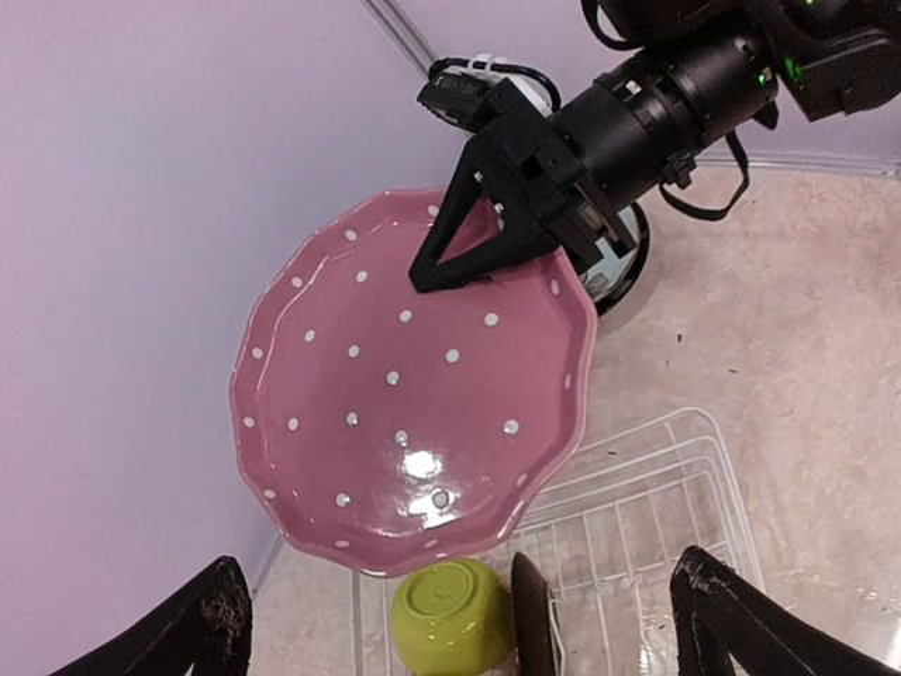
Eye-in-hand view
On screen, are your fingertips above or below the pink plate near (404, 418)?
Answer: below
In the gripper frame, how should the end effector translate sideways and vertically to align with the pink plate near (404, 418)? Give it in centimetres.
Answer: left 2 and down 4
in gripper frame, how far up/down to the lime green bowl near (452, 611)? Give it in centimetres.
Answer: down 23
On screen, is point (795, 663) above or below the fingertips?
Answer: below
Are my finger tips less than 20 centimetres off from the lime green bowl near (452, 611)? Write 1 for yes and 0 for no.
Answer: 0
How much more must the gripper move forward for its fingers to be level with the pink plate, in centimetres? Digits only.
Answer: 12
